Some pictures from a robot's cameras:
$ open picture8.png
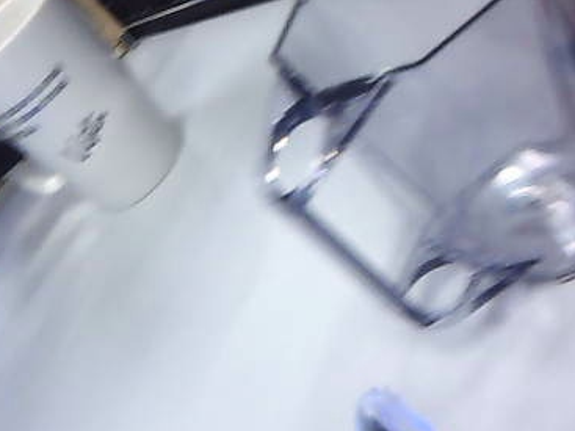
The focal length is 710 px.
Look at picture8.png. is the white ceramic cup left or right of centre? Left
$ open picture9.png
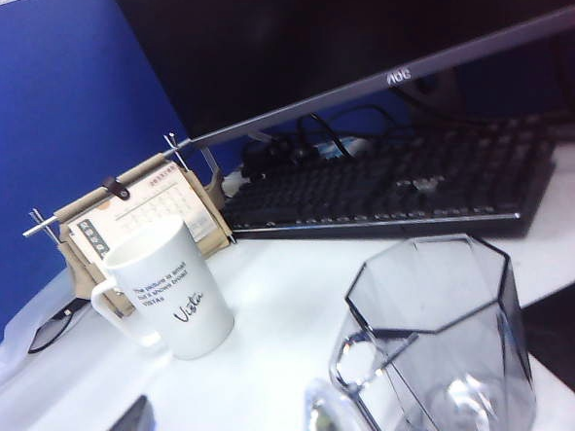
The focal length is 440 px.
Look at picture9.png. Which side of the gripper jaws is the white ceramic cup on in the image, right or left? Left
